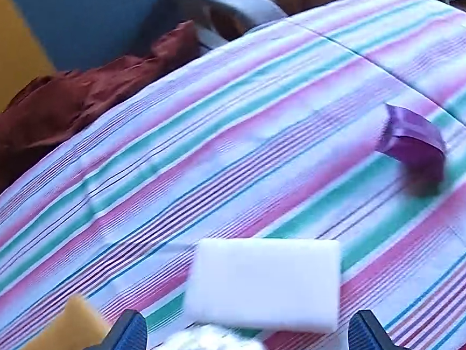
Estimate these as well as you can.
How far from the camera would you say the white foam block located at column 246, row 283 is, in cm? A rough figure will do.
20 centimeters.
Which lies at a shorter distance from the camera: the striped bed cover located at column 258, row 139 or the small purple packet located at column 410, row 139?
The small purple packet.
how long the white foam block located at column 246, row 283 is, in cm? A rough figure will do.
10 centimeters.
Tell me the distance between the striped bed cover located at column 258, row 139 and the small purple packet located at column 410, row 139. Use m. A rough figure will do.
0.13 meters.
